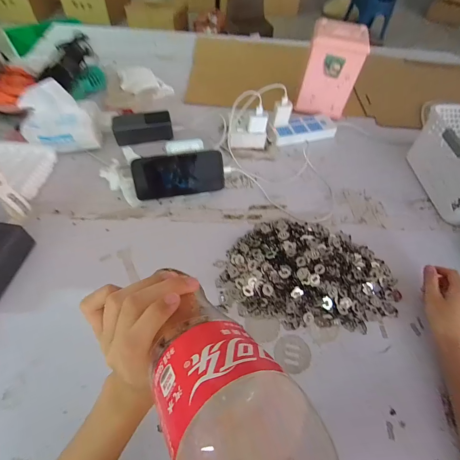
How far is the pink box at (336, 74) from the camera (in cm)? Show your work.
Edge pixels: (346, 22), (323, 115)
Actual size ~ 25.1 cm
Size in the image = sqrt((346 - 323)**2 + (115 - 22)**2) = 96 px
Focal length ~ 280 px
Depth = focal length * actual size / size in the image = 280 * 25.1 / 96 = 73.2 cm
